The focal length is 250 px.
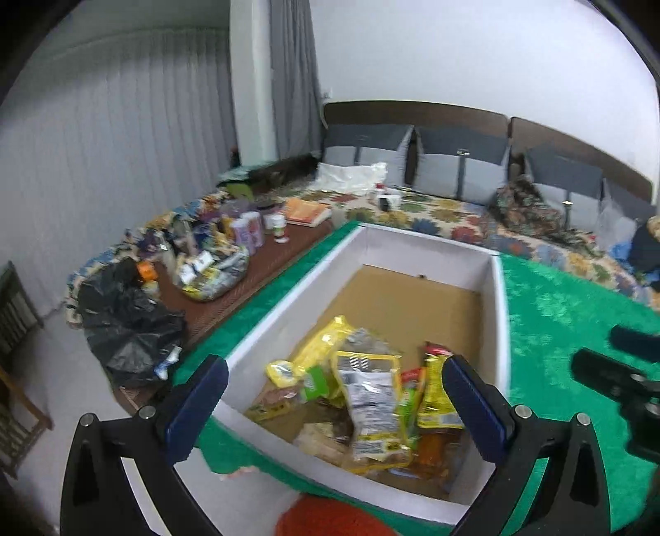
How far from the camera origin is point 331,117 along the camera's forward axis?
5.217ft

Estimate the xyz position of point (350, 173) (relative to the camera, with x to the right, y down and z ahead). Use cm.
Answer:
(10.3, -65.2, 141.9)

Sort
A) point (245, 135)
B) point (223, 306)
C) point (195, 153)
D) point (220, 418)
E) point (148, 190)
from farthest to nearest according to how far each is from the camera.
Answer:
point (195, 153) > point (148, 190) > point (245, 135) > point (223, 306) > point (220, 418)

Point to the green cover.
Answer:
(578, 313)

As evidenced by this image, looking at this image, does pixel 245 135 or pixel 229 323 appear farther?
pixel 245 135

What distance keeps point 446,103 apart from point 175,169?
2832 millimetres

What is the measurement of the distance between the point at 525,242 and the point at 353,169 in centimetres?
103.0

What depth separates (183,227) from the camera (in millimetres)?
826

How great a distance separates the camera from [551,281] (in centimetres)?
51.9

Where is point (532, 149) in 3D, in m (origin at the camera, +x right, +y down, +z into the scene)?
(1.145, -0.768, 0.967)

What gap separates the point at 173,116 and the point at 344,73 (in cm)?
205.4

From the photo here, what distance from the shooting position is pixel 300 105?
152.3 centimetres

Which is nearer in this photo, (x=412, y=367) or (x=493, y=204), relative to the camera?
(x=412, y=367)

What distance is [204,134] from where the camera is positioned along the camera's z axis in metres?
2.476

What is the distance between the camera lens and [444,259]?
1.652ft

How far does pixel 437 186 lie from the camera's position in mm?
1287

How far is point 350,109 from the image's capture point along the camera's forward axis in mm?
1503

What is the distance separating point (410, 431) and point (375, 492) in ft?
0.404
